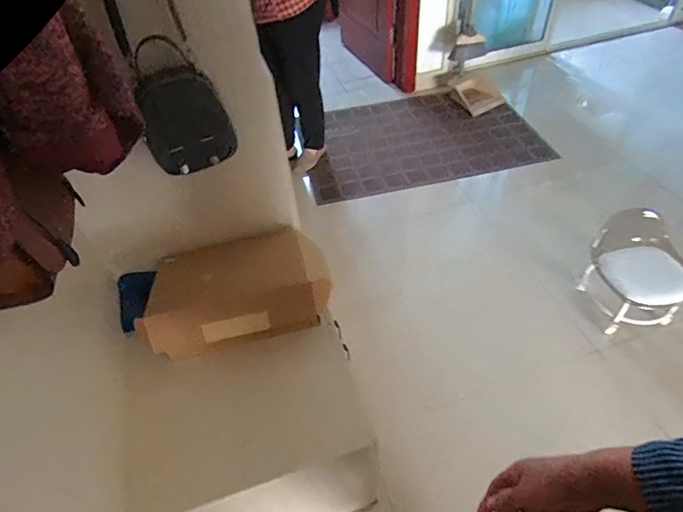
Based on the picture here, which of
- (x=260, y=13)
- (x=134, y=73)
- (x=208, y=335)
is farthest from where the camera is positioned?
(x=260, y=13)

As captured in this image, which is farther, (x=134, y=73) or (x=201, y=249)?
(x=201, y=249)

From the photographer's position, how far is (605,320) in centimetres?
148.3

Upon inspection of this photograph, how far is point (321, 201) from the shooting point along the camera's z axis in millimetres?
2097

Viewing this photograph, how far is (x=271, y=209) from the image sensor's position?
3.805ft

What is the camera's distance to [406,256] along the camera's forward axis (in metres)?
2.129

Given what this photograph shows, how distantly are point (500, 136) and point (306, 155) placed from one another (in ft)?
3.121

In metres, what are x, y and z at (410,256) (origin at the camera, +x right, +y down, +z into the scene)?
(0.326, 0.003, 2.124)

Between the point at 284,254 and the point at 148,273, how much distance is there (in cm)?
33.4

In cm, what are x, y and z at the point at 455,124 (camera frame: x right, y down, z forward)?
(57.5, -66.5, 228.1)

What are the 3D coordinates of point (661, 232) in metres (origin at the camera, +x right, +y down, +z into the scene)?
(1.017, -0.076, 1.427)

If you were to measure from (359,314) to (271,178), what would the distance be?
123.2cm

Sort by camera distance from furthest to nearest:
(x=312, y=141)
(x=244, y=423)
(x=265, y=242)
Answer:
(x=312, y=141), (x=265, y=242), (x=244, y=423)

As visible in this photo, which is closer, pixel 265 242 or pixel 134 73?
pixel 134 73

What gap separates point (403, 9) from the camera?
2.434 metres

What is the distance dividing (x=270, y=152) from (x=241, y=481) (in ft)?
2.474

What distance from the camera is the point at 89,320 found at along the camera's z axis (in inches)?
42.43

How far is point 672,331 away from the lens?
4.950 feet

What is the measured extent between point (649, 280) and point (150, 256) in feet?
4.778

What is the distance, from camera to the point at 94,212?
1065 mm

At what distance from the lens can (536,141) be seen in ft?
6.975

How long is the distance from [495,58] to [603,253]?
1.608m

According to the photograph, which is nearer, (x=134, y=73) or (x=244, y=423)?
(x=134, y=73)
